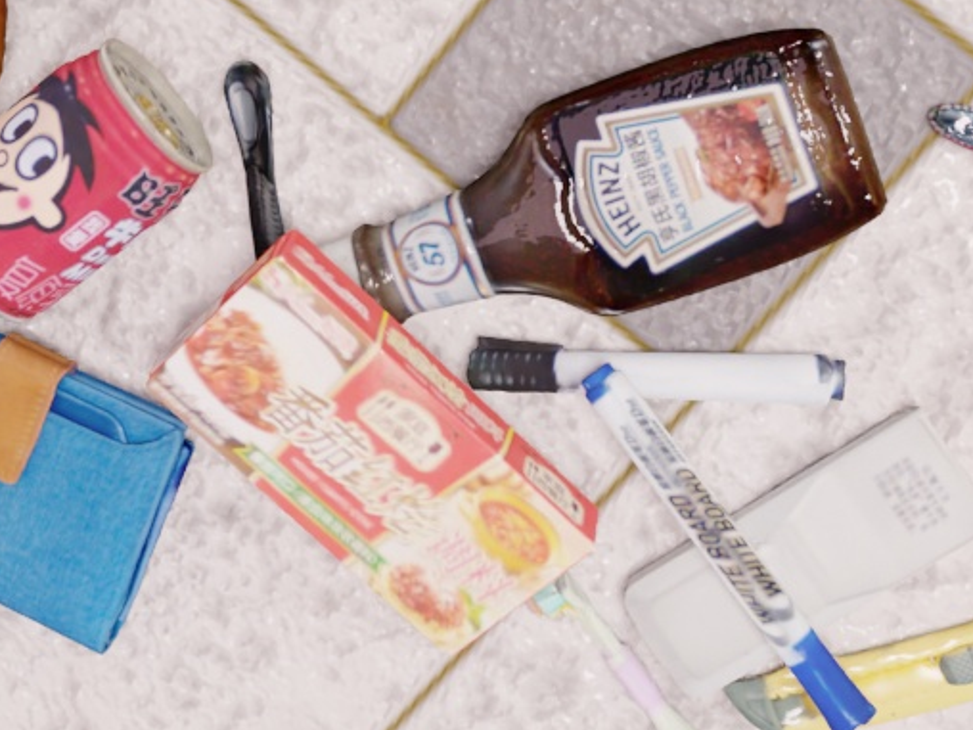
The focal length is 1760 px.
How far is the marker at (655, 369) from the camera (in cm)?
62.1
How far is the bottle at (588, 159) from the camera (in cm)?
60.9
